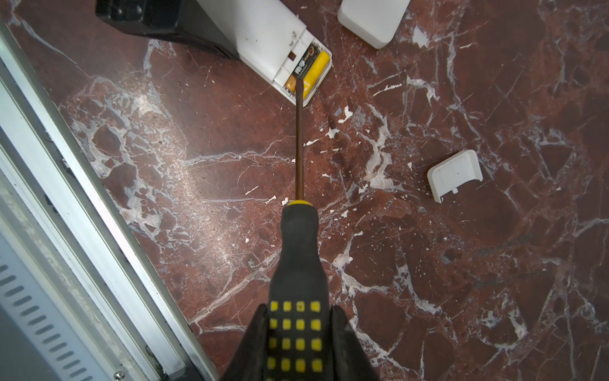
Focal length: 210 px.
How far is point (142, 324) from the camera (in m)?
0.227
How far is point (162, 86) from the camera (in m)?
0.193
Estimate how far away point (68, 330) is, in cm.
21.5
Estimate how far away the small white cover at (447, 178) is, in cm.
24.2
